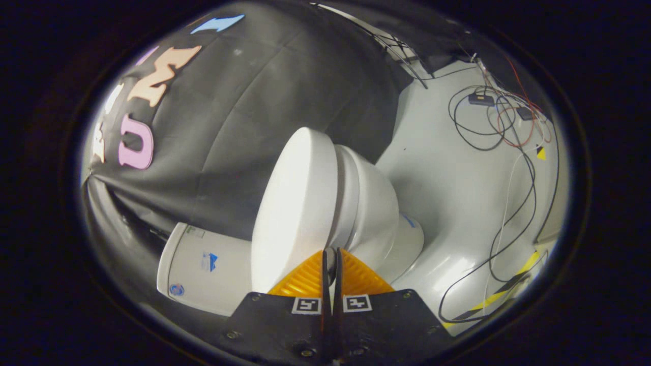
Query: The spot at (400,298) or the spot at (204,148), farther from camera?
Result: The spot at (204,148).
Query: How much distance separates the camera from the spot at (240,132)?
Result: 40.7 centimetres.
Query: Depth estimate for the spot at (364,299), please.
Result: 6.1 centimetres.
